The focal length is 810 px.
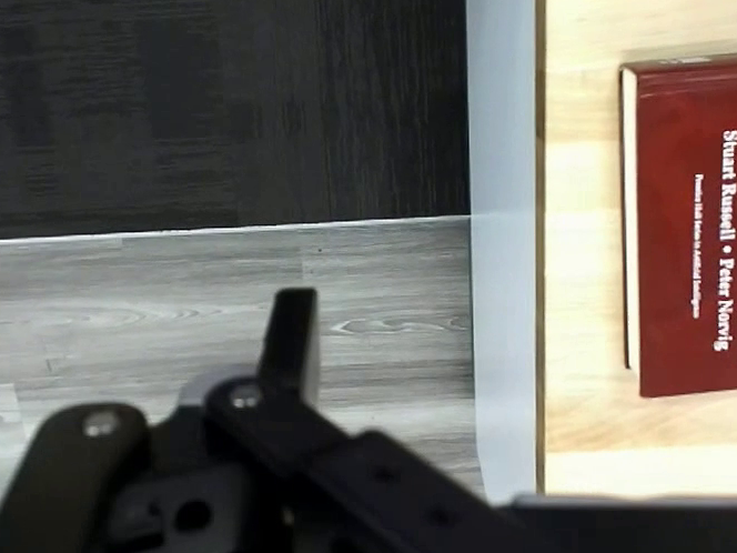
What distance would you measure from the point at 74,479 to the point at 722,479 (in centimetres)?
55.4

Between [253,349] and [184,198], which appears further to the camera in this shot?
[253,349]

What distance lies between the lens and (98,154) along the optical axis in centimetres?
138.7

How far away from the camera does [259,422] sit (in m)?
0.11

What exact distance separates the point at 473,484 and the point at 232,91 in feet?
2.83

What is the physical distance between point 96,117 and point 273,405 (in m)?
1.36

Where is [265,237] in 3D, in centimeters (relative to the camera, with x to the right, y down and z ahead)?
(-18.0, -7.0, 143.6)

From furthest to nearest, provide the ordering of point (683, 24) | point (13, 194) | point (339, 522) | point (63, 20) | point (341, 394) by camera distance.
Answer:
point (341, 394), point (13, 194), point (63, 20), point (683, 24), point (339, 522)

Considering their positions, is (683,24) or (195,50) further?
(195,50)

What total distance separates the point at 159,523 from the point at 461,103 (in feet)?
4.25

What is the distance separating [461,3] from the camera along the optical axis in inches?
51.33

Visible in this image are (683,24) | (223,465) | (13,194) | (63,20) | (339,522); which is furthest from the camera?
(13,194)

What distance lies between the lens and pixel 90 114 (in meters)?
1.37

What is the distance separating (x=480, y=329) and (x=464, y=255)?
238mm

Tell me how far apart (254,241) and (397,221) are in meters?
0.26

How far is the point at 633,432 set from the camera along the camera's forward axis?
0.55 meters

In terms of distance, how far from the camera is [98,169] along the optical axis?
139.6cm

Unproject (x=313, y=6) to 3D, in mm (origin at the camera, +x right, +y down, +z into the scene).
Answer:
(-89, -440, 1307)

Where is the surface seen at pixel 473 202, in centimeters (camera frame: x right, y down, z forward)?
(16.8, -11.9, 129.3)

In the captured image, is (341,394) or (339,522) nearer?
(339,522)

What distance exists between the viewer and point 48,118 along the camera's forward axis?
4.491ft

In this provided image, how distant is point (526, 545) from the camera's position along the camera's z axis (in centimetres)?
7.9

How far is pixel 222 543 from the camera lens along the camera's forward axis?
11.8 centimetres
